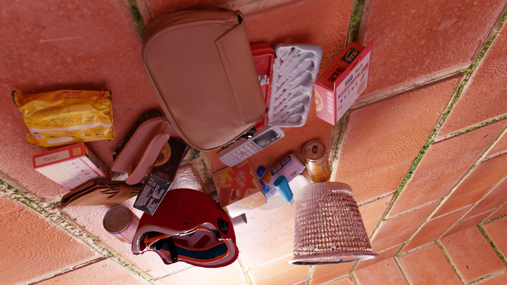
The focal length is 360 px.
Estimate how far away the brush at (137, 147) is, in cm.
63.4
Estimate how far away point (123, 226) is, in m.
0.811
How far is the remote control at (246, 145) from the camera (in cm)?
78.5
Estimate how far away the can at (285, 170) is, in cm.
89.5
